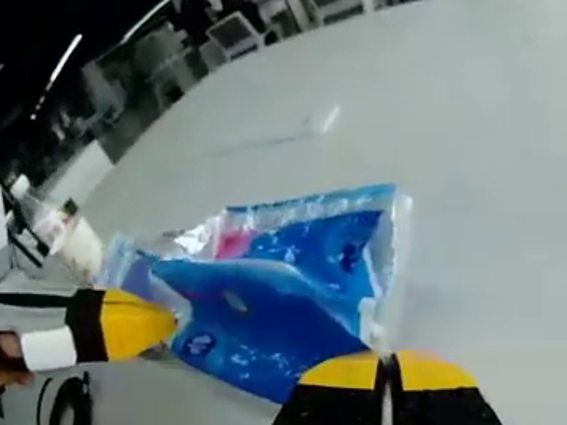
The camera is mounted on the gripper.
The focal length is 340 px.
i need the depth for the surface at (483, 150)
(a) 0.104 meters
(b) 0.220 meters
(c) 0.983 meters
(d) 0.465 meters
b
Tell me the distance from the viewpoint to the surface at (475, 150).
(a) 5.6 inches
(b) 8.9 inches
b
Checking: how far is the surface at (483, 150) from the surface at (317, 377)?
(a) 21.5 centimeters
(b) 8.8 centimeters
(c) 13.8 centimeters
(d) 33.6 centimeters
a
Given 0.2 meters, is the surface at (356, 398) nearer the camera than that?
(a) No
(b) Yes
b
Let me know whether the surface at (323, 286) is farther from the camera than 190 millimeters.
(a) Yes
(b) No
b
